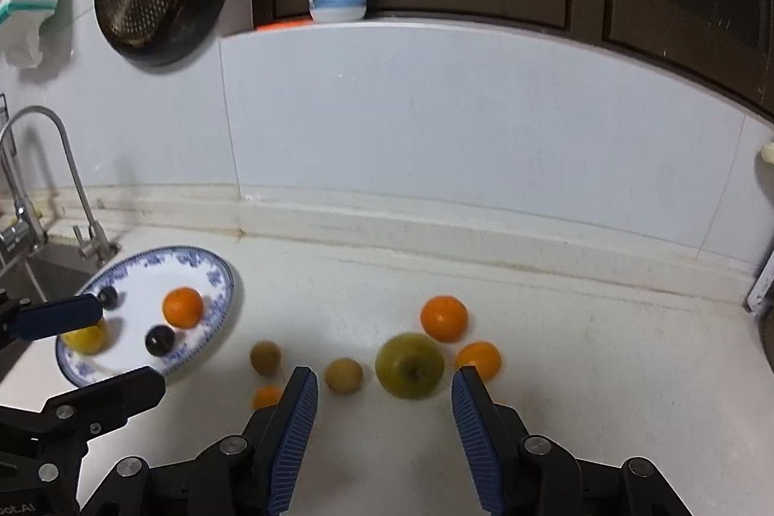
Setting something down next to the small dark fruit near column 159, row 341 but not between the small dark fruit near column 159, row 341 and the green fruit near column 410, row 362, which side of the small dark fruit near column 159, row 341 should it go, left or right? left
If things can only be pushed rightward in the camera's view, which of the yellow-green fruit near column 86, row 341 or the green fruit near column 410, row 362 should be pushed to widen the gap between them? the green fruit
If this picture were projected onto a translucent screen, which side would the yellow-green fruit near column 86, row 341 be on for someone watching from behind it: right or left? right
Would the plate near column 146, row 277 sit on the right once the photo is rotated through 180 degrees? yes
